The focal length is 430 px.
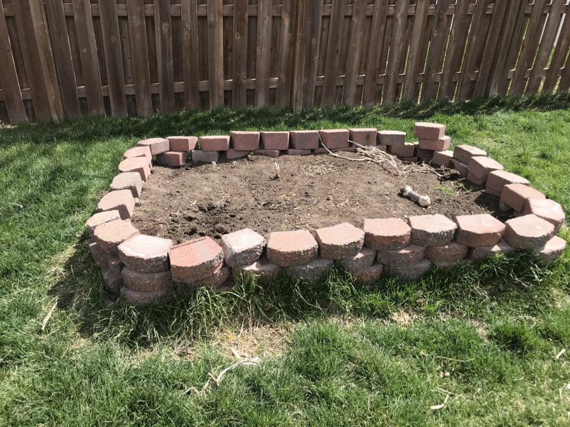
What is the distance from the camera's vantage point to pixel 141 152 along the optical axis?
164 inches

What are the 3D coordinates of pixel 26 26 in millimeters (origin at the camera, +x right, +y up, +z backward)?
(-3247, 2353, -5414)

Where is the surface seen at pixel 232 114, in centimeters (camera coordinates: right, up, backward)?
(-76, 142, -618)

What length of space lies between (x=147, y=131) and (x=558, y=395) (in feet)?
16.4

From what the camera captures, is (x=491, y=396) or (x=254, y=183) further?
(x=254, y=183)

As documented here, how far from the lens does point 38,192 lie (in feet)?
13.3

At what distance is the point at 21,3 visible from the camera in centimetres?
532

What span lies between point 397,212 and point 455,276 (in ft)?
2.33

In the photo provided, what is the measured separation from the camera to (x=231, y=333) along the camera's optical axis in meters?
2.65

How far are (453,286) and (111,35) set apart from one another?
5.21 metres

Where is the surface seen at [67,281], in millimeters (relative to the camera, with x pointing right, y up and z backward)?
(-1523, -474, -3020)

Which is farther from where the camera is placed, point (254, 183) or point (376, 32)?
point (376, 32)

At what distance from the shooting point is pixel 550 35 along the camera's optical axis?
7.55 metres

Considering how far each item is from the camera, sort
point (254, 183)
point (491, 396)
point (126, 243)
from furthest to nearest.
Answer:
1. point (254, 183)
2. point (126, 243)
3. point (491, 396)

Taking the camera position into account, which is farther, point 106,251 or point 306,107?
point 306,107

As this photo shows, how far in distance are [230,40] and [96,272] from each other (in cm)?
422

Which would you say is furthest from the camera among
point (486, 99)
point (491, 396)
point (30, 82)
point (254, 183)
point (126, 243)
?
point (486, 99)

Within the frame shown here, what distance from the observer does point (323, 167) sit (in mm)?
4406

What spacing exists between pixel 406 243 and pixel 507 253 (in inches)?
29.7

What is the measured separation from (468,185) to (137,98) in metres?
4.45

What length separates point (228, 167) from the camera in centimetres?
441

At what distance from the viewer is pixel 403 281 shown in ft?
9.96

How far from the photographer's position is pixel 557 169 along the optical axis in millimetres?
4836
